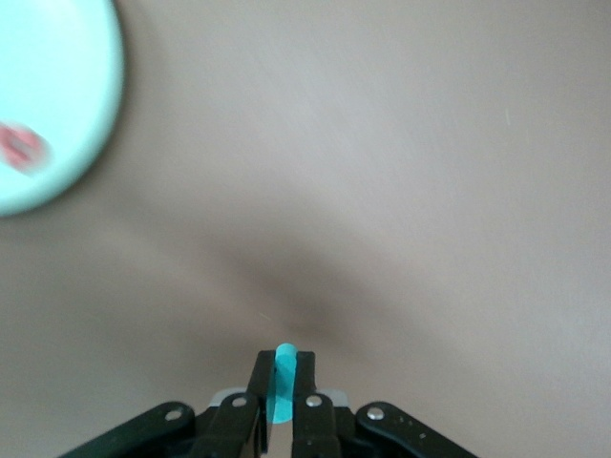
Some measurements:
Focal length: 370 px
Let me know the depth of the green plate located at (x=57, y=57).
233 mm
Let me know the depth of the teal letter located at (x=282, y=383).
151 mm
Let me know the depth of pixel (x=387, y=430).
101 mm
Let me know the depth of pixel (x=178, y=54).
236 mm
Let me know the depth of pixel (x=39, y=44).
232 mm
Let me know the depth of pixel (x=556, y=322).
260 mm
